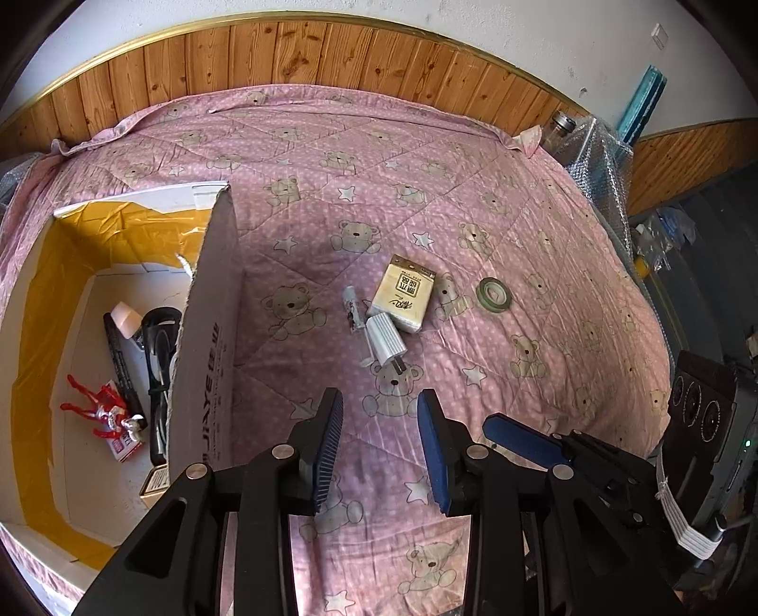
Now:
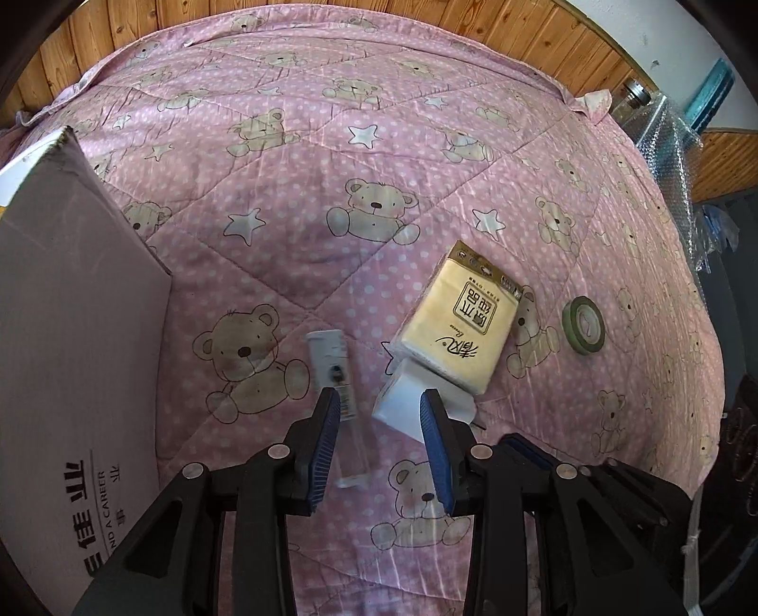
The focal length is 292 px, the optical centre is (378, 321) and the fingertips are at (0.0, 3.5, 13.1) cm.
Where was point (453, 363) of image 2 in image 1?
[399, 312]
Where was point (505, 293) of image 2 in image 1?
[424, 276]
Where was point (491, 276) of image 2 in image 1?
[414, 269]
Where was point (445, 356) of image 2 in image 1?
[395, 309]
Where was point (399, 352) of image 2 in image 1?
[371, 304]
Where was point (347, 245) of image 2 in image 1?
[341, 254]
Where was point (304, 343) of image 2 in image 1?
[323, 300]
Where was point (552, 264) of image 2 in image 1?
[468, 261]
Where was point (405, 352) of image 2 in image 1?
[374, 307]
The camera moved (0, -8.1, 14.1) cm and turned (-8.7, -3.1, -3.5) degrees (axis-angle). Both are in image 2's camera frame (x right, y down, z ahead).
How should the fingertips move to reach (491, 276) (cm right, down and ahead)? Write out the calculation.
Same point in image 1: (414, 269)
Lens distortion: small
Without the rotation = (414, 269) rotated by (8.7, 3.1, 3.5) degrees = (437, 224)
Parallax in x = 437 - 491 = -54 px
Pixels from centre = 437 - 378 = 59 px
Depth = (focal length · move right - pixels from centre · move ahead) / parallax = (292 · 0 - 59 · 14.1) / (-54) = (0 - 831.9) / (-54) = -831.9 / (-54) = 15.4 cm
Right of the camera ≈ 6.3 cm
Down from the camera ≈ -2.5 cm
From the fingertips = (right, down, depth) - fingertips = (6.3, -2.5, 15.4) - (0.0, 3.5, 13.1) = (6.3, -6.0, 2.3) cm
Between the fingers? no
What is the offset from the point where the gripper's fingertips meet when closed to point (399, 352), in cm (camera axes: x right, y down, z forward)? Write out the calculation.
Same point in image 1: (371, 304)
Lens distortion: small
Without the rotation = (371, 304) rotated by (8.7, 3.1, 3.5) degrees = (389, 259)
Parallax in y = 259 - 352 = -93 px
Pixels from centre = 259 - 321 = -62 px
Depth = (focal length · move down - pixels from centre · move ahead) / parallax = (292 · (-8.1) - (-62) · 14.1) / (-93) = (-2365.2 - (-874.2)) / (-93) = -1491 / (-93) = 16.0 cm
Right of the camera = (x - centre x) · depth / focal length = (399 - 378) · 16.0 / 292 = 1.2 cm
Down from the camera = (y - centre y) · depth / focal length = (352 - 321) · 16.0 / 292 = 1.7 cm
From the fingertips = (right, down, depth) - fingertips = (1.2, 1.7, 16.0) - (0.0, 3.5, 13.1) = (1.2, -1.8, 2.9) cm
Between the fingers? no
